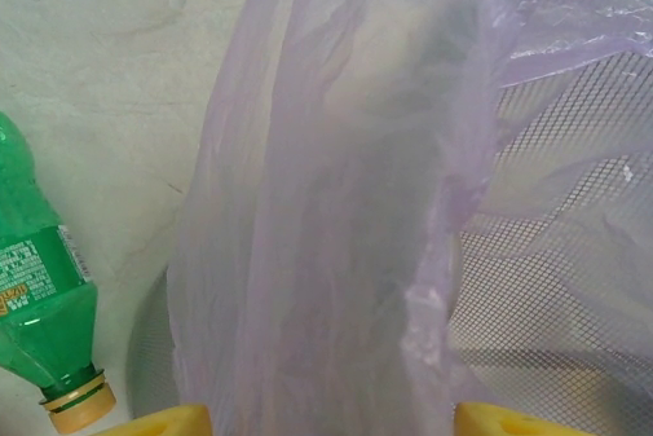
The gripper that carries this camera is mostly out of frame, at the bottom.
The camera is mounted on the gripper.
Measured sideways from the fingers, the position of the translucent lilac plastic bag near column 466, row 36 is 4.0 cm to the right.
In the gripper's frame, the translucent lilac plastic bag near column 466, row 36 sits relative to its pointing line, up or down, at 6.0 cm up.
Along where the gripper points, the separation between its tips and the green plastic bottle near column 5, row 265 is 12.9 cm.
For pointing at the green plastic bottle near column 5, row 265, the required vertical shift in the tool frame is down.
